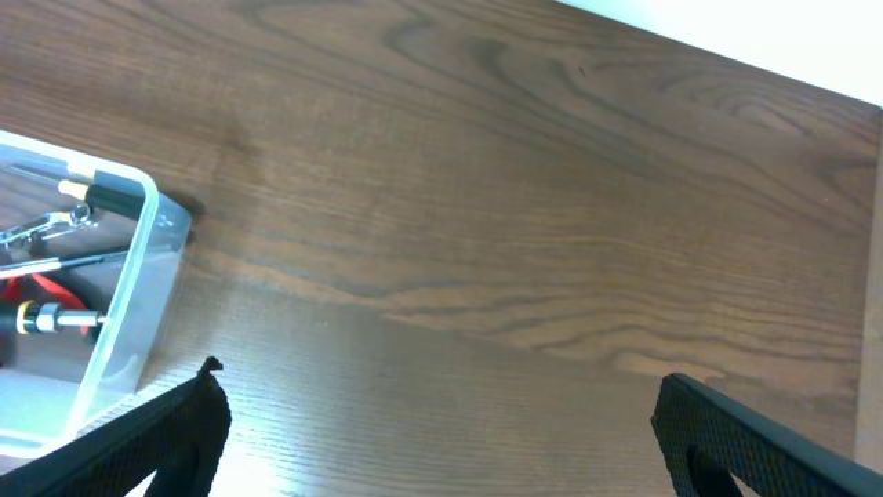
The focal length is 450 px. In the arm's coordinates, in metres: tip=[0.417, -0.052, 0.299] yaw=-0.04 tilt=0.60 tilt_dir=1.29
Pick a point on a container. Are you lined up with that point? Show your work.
Container: at (69, 377)
Spot straight below the gripper: (382, 337)
Offset right in the image ≈ -0.252 m
Offset up in the image ≈ -0.033 m
Image right, in the arm's axes = (cos(yaw), sin(yaw)) = (cos(-0.04), sin(-0.04)) = (0.999, -0.040)
Image up, in the arm's axes = (-sin(yaw), cos(yaw)) = (0.040, 0.999)
Move = offset right * image right + offset up * image up = -0.252 * (0.999, -0.040) + (-0.033) * (0.040, 0.999) = (-0.253, -0.023) m
Target = tip + move = (0.417, -0.052) + (-0.253, -0.023) = (0.164, -0.075) m
Length of the move = sqrt((-0.253)^2 + (-0.023)^2) = 0.254 m
Lined up (within 0.02 m)? 0.254 >= 0.02, so no
